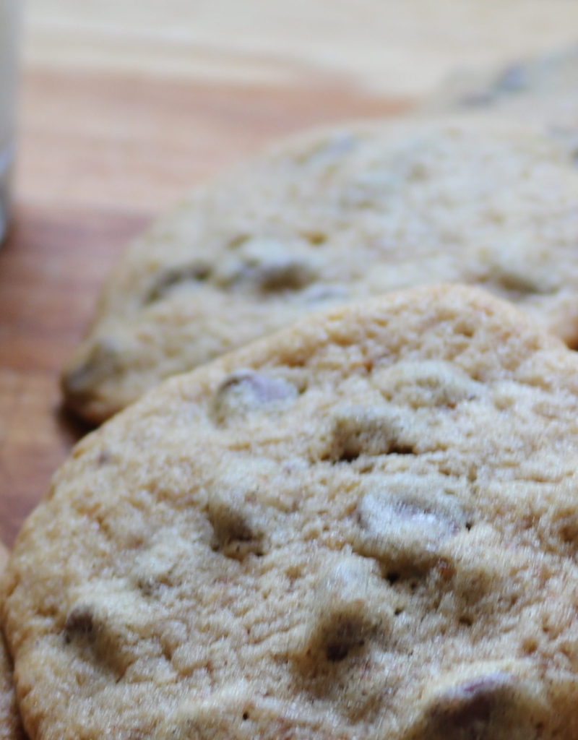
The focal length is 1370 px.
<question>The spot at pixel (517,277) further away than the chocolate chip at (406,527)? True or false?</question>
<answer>true</answer>
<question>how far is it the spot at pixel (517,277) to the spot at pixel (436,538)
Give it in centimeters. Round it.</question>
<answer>5 centimeters</answer>
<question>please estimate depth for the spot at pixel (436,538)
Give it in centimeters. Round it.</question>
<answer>12 centimeters</answer>
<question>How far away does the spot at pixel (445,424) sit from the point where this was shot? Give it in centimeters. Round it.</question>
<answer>13 centimeters</answer>
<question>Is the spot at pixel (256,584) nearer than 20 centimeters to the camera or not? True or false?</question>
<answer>true</answer>
